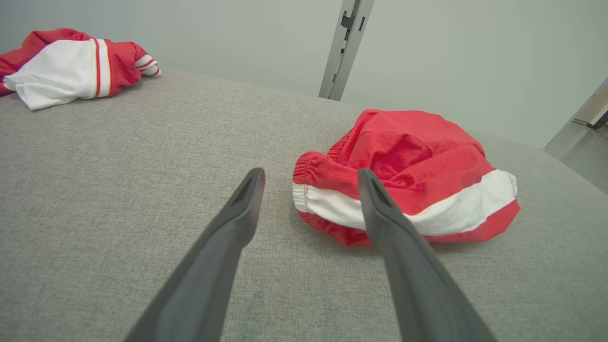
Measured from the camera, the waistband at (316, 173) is 17 centimeters away.
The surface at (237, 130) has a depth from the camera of 28 centimeters.
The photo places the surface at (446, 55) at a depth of 70 centimeters.
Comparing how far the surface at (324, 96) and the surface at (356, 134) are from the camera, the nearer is the surface at (356, 134).
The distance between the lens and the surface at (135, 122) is 25 centimeters.
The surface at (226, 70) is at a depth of 68 centimeters.
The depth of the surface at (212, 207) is 19 centimeters.
